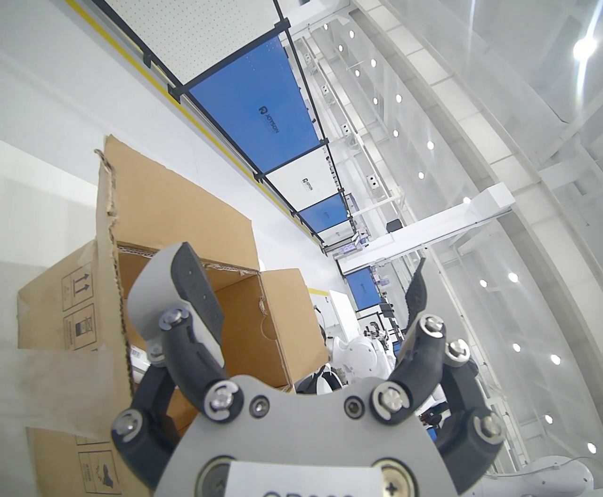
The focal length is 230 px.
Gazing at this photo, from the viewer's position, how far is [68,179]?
331mm

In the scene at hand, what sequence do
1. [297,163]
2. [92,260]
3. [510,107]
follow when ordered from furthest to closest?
[510,107], [297,163], [92,260]

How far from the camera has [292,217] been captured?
430.3 cm

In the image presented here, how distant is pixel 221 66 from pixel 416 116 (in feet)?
18.171

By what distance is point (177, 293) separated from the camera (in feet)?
0.274

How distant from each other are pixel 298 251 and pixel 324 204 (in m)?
1.084

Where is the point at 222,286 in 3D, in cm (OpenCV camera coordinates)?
(-18.0, 8.0, 47.3)

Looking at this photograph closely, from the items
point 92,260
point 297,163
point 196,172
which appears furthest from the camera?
point 297,163

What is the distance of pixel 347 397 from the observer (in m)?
0.061

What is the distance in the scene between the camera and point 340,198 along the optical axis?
14.038 ft

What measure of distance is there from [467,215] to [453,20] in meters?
3.981

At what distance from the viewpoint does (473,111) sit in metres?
4.557

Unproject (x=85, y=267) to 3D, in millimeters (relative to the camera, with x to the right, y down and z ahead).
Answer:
(-201, 17, 192)

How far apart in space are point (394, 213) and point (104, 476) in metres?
7.433

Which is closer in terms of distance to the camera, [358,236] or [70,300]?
[70,300]

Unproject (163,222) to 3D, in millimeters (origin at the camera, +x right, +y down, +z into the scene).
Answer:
(-177, -32, 269)

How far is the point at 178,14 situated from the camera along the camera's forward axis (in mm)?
1469

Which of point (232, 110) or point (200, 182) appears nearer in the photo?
point (200, 182)

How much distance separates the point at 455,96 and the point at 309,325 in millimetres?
6331

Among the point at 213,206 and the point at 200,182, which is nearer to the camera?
the point at 213,206

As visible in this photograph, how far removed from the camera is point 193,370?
6.8 cm

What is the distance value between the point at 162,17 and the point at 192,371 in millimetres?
2400

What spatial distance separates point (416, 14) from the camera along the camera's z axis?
459.8cm
